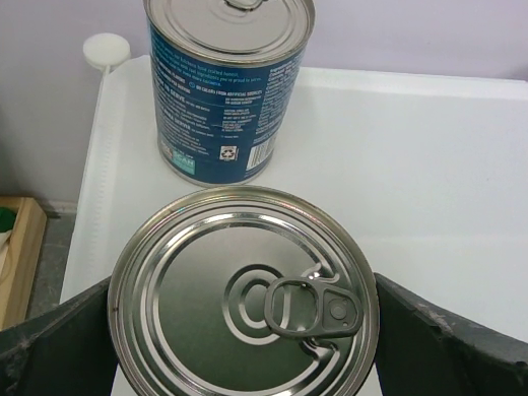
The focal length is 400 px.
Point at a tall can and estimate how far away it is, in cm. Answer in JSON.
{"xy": [226, 44], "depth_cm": 18.8}
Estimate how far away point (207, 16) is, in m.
0.195
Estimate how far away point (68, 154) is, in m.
0.482
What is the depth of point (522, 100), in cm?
34.6
